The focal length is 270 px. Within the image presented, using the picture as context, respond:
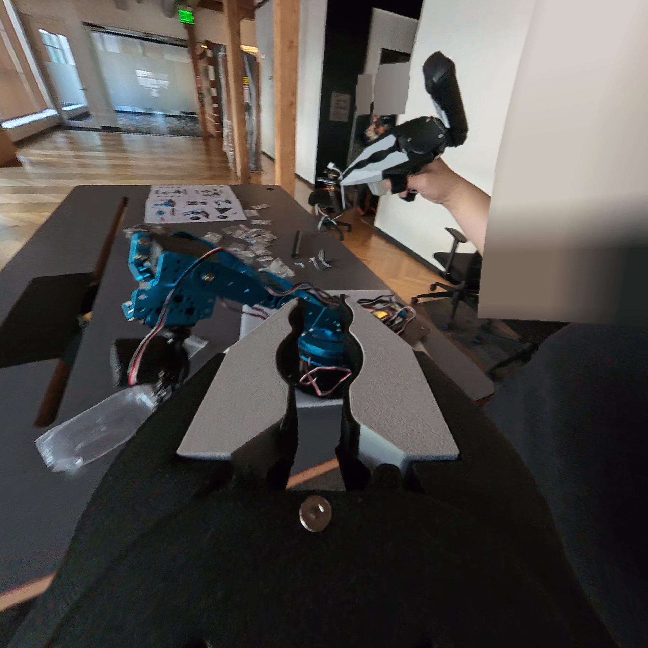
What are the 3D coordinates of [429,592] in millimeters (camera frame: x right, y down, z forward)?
(16, 41, 41)

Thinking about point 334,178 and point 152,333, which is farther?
point 334,178

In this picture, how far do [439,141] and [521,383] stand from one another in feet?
1.099

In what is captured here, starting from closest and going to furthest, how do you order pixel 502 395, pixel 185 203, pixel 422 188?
pixel 502 395 < pixel 422 188 < pixel 185 203

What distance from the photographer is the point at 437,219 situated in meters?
2.930

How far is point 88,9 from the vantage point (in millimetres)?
4900

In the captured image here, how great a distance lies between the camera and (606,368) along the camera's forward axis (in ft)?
0.699

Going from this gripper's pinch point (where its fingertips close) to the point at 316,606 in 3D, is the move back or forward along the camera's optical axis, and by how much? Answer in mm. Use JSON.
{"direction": "back", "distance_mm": 113}

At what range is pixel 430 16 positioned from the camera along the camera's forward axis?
2.533m

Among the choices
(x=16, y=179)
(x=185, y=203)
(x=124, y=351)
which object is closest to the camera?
(x=124, y=351)

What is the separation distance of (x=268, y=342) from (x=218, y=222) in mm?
854

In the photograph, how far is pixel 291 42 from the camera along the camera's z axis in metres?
2.332

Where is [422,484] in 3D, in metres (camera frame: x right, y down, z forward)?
(0.021, 0.034, 0.058)

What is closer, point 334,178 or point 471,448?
point 471,448

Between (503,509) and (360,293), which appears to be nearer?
(503,509)

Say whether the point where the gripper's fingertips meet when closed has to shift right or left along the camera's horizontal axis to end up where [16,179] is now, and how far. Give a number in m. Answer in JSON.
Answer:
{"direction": "left", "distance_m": 4.610}

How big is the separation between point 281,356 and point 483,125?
3.111 metres

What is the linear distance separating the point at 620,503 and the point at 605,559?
0.038 metres

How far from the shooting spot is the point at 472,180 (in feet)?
8.178

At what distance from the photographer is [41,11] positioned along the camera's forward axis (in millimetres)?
4752

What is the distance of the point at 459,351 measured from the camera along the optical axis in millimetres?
481

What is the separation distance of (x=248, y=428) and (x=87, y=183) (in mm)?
5872

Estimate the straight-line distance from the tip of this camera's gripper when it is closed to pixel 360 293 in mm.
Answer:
449

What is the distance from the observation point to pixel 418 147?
1.273 ft

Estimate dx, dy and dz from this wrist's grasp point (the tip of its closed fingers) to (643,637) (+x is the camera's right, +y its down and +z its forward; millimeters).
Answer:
(184, 194, 3)

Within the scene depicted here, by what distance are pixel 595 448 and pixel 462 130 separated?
407 millimetres

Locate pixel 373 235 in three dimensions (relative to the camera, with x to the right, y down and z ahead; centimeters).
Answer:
(69.7, -124.6, 380.8)
